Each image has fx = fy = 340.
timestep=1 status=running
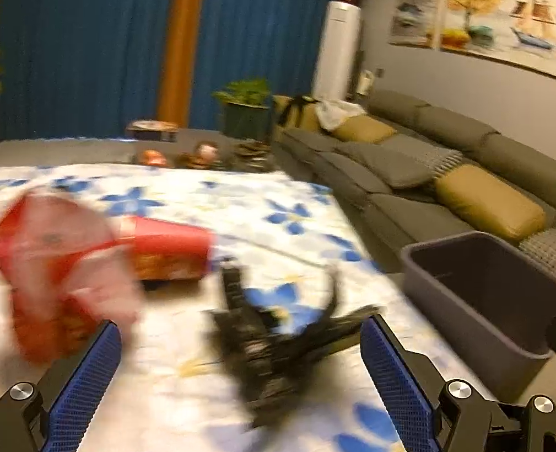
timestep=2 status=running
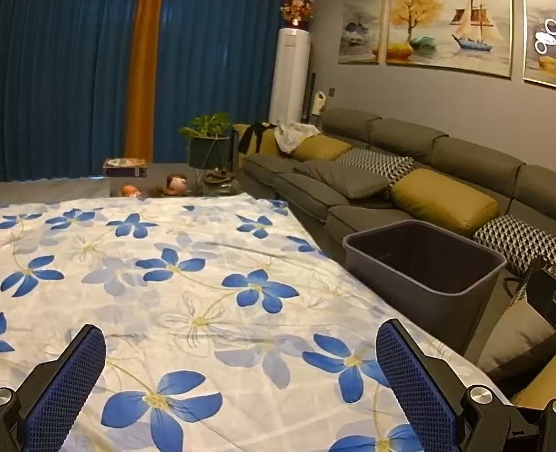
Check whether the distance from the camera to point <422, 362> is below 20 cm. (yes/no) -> yes
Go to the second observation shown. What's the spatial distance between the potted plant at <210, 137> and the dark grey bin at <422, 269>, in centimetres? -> 119.6 cm
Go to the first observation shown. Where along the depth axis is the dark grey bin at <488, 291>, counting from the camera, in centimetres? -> 47.1 cm
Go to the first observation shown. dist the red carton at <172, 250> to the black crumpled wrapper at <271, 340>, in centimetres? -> 12.5 cm
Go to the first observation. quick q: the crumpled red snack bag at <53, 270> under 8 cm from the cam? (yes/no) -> no
